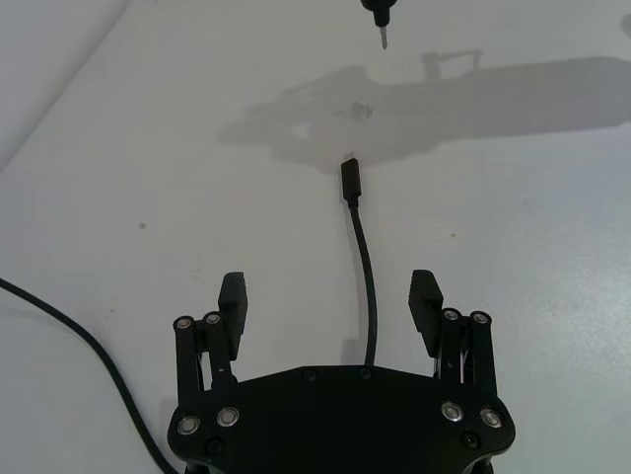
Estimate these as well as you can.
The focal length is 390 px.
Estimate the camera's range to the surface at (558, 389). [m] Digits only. 0.194
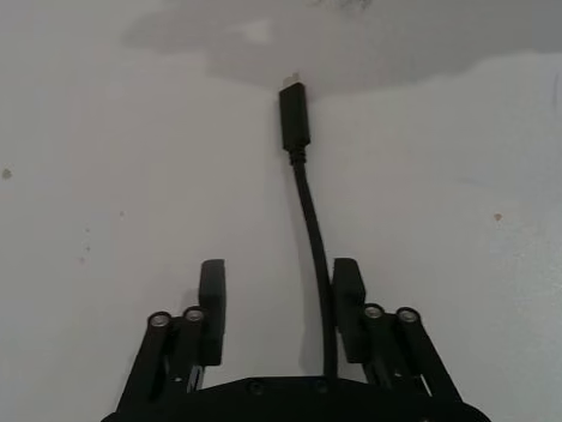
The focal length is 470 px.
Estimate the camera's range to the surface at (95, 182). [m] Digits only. 0.221
